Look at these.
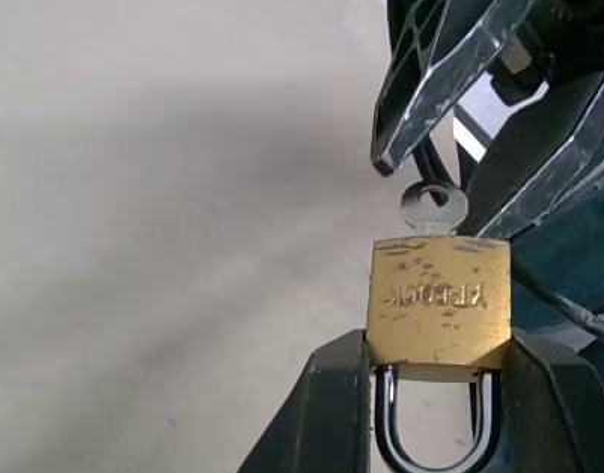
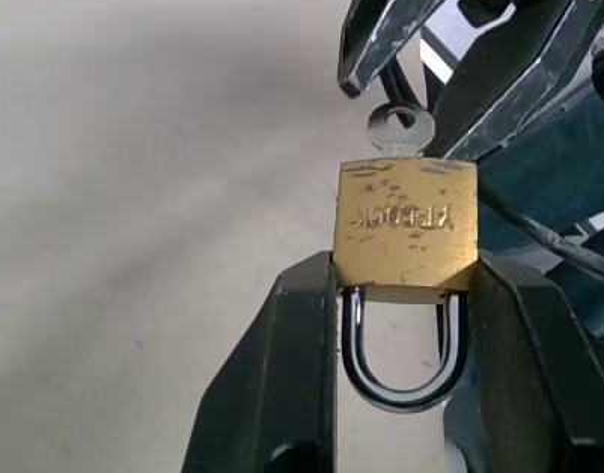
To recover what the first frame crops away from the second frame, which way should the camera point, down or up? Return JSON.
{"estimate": "down"}
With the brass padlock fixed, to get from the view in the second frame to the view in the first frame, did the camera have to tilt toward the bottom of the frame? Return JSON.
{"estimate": "no"}
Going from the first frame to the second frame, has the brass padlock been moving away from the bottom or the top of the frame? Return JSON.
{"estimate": "the bottom"}
